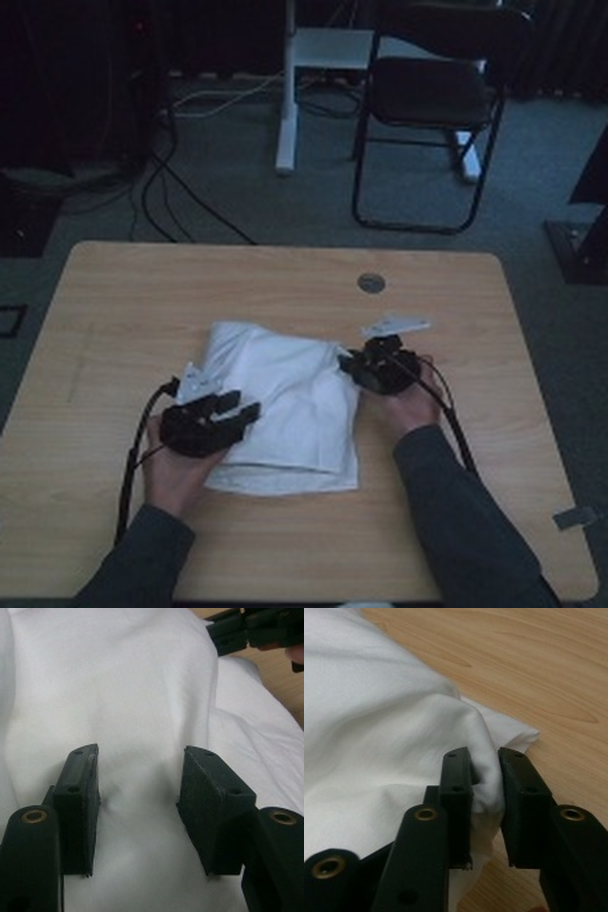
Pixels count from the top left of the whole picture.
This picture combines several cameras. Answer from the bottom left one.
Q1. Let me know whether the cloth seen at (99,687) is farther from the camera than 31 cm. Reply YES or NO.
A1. NO

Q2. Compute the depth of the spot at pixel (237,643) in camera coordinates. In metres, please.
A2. 0.21

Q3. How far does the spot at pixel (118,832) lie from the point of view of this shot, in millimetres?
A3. 99

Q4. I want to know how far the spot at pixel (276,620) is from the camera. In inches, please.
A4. 8

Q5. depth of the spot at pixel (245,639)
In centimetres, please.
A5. 21

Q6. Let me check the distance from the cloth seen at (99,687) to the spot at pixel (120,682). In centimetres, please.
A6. 1

